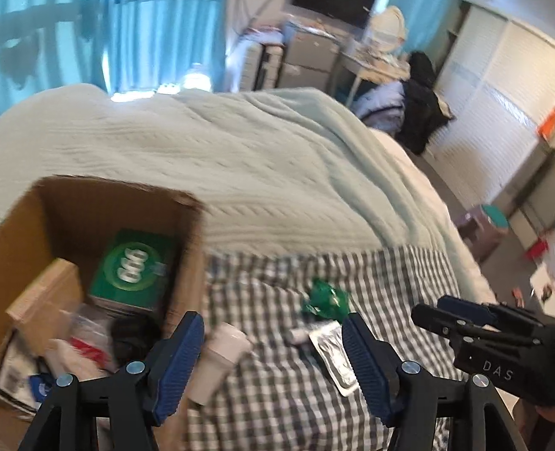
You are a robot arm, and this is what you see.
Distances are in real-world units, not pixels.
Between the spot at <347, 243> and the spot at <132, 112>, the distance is 559 millimetres.
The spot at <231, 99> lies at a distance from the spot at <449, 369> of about 798 millimetres.
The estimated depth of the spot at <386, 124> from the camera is 1686 millimetres.
